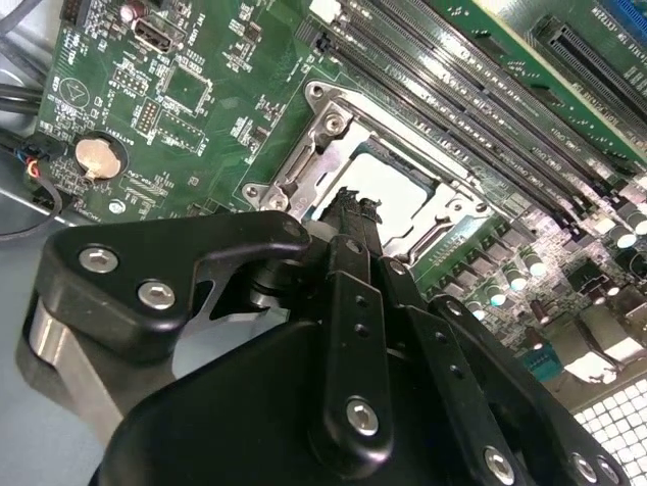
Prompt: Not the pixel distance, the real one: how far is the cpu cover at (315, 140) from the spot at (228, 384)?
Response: ~5.0in

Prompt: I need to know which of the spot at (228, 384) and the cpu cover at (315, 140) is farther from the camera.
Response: The cpu cover at (315, 140), it's more distant.

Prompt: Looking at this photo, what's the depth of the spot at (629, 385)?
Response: Roughly 8.2in from the viewpoint.

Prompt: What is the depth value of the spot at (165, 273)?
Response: I'd estimate 3.0in.

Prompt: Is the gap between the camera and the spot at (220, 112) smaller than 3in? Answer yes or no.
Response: No.

